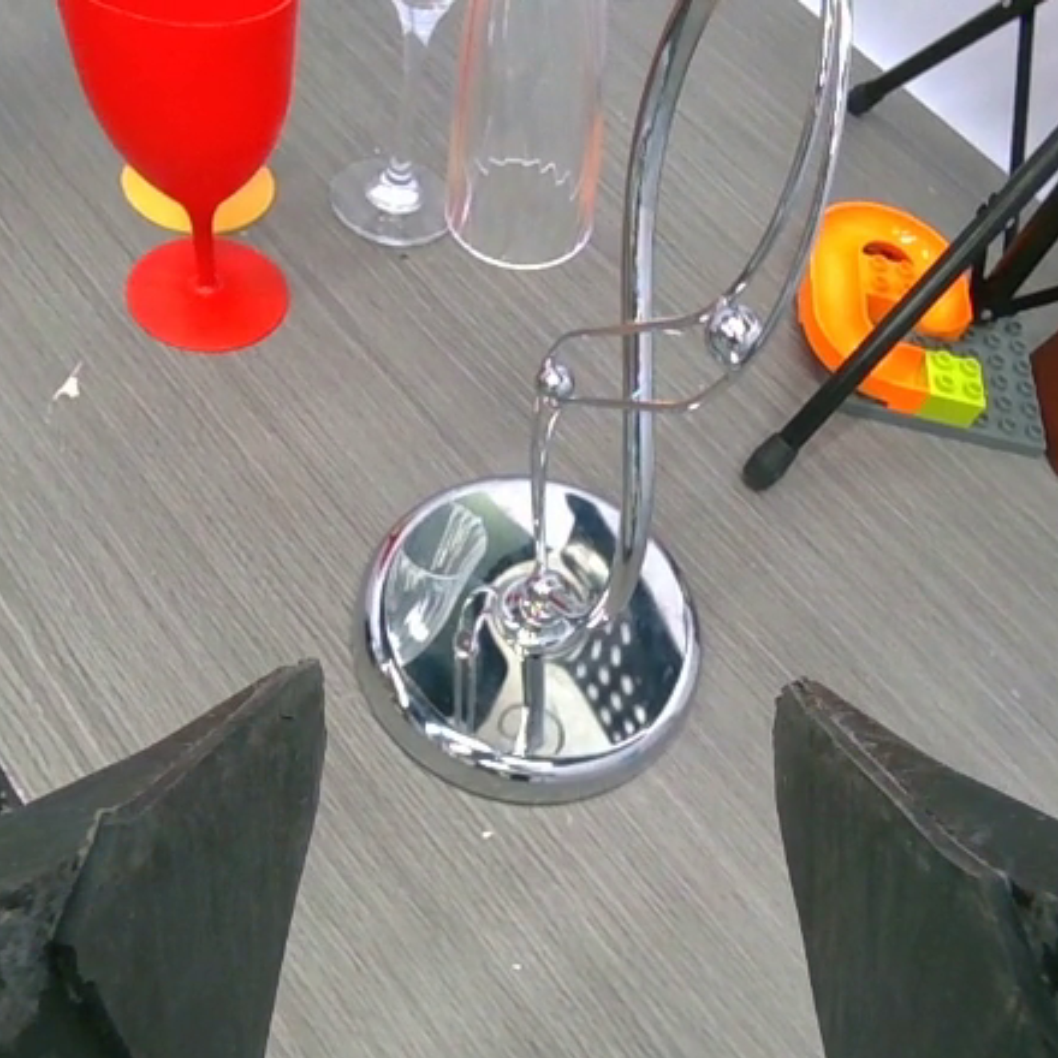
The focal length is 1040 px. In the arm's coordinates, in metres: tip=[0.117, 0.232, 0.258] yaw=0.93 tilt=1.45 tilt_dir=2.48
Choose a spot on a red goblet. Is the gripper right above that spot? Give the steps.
Red goblet: at (183, 61)
Spot straight below the gripper: (409, 1011)
Gap right in the picture: about -0.113 m
Gap up in the picture: about 0.277 m
Picture right, in the arm's axes = (cos(yaw), sin(yaw)) = (cos(0.93), sin(0.93)) = (0.598, 0.802)
Picture up, in the arm's axes = (-sin(yaw), cos(yaw)) = (-0.802, 0.598)
Move = gap right * picture right + gap up * picture up = -0.113 * (0.598, 0.802) + 0.277 * (-0.802, 0.598) = (-0.290, 0.075) m
Target = tip + move = (0.117, 0.232) + (-0.290, 0.075) = (-0.173, 0.307) m
Distance to move = sqrt((-0.290)^2 + 0.075^2) = 0.300 m
Lined up (within 0.02 m)? 0.300 >= 0.02, so no
